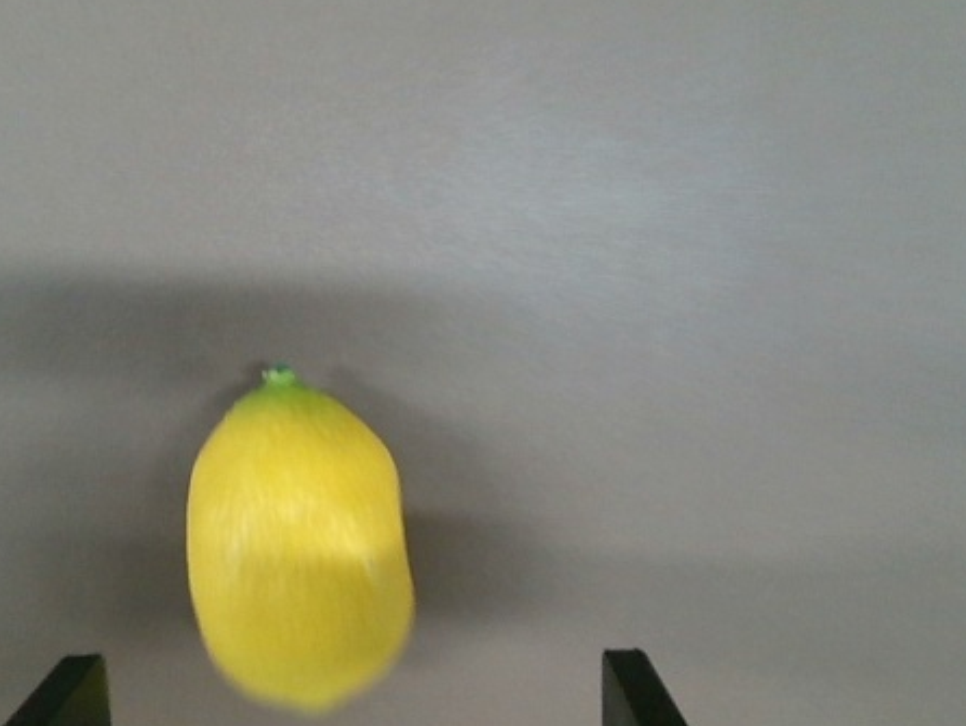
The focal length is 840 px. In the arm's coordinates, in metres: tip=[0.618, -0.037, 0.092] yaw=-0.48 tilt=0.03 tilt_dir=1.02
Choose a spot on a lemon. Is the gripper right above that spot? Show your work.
Lemon: at (293, 503)
Spot straight below the gripper: (369, 564)
Offset right in the image ≈ -0.019 m
Offset up in the image ≈ 0.016 m
Image right, in the arm's axes = (cos(yaw), sin(yaw)) = (cos(-0.48), sin(-0.48)) = (0.887, -0.462)
Image up, in the arm's axes = (-sin(yaw), cos(yaw)) = (0.462, 0.887)
Move = offset right × image right + offset up × image up = -0.019 × (0.887, -0.462) + 0.016 × (0.462, 0.887) = (-0.009, 0.023) m
Target = tip + move = (0.618, -0.037) + (-0.009, 0.023) = (0.609, -0.014) m
Distance to move = √((-0.009)² + 0.023²) = 0.025 m
Lined up (within 0.02 m)? 0.025 ≥ 0.02, so no
